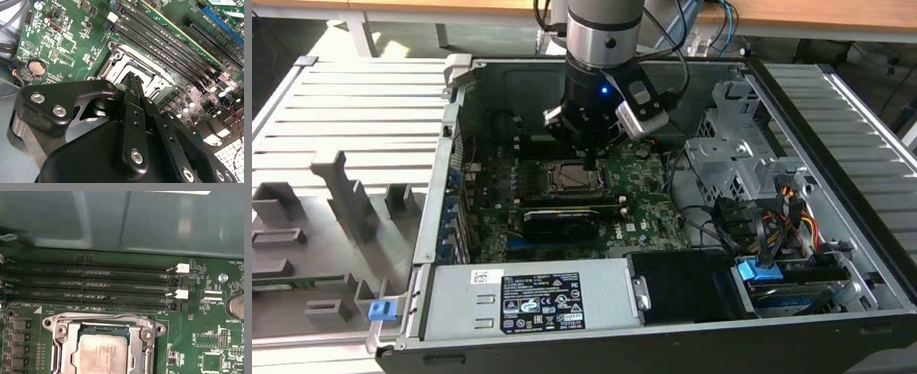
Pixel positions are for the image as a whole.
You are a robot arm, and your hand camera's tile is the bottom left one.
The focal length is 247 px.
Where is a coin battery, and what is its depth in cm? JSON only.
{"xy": [240, 306], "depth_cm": 20.3}
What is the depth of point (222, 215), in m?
0.13
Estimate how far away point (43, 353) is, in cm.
20.4
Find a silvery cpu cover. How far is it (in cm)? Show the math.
Position in the image: (147, 358)
Opposite edges: (51, 356), (154, 362)
Apparent size = sqrt((154 - 51)^2 + (362 - 356)^2) = 103 px
Actual size: about 8.3 cm
Depth = focal length * actual size / apparent size = 247 * 8.3 / 103 = 19.9 cm
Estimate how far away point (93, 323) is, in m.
0.20
